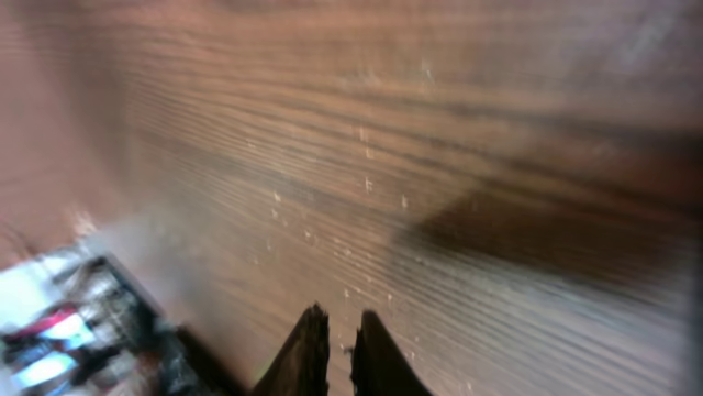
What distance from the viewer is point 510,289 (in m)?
0.088

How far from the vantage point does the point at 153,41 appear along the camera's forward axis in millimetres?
159

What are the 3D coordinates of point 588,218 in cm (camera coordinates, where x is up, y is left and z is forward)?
(-0.4, -4.6, 6.8)

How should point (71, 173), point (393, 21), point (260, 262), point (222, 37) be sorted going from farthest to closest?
point (71, 173) > point (260, 262) > point (222, 37) > point (393, 21)

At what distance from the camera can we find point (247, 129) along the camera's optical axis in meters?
0.138

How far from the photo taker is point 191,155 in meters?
0.188

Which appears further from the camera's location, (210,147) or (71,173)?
(71,173)

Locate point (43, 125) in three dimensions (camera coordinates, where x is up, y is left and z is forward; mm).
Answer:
(110, 476, 550)

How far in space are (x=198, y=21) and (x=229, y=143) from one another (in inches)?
1.88

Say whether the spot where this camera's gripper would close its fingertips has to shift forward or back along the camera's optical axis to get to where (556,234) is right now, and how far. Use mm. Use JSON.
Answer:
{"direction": "back", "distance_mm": 21}

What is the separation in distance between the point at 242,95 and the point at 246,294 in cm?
14.5

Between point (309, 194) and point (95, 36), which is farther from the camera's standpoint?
point (95, 36)

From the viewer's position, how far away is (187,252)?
0.942 feet

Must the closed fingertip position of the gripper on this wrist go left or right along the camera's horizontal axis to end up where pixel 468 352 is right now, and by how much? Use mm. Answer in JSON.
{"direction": "right", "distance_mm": 37}

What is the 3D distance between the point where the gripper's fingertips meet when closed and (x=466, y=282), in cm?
3.4

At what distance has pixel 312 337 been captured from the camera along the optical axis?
7.4 centimetres

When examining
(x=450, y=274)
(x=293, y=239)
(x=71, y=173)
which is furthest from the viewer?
(x=71, y=173)

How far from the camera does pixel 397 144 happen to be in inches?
3.60

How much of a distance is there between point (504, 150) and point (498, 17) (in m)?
0.025

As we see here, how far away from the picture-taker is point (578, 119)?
0.203ft

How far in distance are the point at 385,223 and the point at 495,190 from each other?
1.50 inches

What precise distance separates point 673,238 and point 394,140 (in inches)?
2.27

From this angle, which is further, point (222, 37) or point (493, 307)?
point (222, 37)

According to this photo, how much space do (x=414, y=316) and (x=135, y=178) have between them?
0.900ft

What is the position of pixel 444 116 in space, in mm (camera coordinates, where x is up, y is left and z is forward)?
(18, -21, 79)

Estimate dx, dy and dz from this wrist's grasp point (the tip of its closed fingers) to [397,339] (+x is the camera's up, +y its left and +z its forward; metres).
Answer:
(-0.018, -0.018, 0.038)

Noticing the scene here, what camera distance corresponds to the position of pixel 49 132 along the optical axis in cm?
53.3
